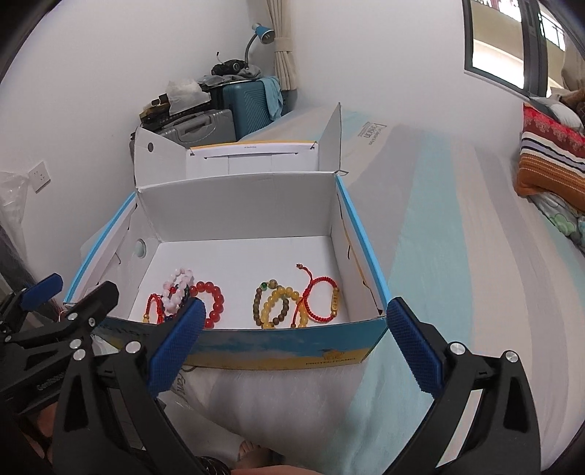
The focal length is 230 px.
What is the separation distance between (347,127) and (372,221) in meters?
0.706

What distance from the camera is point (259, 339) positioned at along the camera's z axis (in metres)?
0.155

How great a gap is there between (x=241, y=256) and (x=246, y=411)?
0.232m

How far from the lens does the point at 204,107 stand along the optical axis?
2.755ft

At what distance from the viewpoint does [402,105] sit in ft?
3.130

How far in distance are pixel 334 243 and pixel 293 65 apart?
1203mm

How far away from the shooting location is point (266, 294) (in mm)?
298

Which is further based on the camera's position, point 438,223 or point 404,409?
point 438,223

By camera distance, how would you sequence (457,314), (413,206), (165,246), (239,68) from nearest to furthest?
1. (457,314)
2. (165,246)
3. (413,206)
4. (239,68)

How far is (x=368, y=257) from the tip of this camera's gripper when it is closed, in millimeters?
93

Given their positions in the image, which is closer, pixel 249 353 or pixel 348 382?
pixel 249 353

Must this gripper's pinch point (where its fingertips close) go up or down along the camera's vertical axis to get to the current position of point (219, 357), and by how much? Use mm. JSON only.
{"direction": "down", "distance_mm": 81}

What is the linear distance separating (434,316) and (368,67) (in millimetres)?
1231

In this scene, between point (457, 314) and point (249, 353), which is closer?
point (249, 353)

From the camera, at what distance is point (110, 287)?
0.109 meters

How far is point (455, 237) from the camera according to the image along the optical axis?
1.265 ft

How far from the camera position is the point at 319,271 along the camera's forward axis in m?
0.329

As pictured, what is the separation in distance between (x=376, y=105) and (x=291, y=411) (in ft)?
4.313

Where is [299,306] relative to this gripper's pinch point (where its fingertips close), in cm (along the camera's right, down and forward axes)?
(0.0, 5.1, 15.2)

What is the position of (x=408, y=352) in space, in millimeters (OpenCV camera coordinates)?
(50, 52, 84)

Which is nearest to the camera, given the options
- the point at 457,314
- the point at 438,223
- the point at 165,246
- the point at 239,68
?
the point at 457,314

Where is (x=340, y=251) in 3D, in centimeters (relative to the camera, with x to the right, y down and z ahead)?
(5.9, 1.9, 31.7)

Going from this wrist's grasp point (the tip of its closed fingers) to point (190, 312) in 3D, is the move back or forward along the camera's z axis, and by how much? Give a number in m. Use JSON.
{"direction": "back", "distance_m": 0.037}

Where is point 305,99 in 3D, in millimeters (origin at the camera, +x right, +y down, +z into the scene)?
(41, -850, 1193)

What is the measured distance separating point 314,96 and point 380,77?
0.420 meters

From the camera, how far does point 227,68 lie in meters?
0.842

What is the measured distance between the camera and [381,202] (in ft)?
1.584
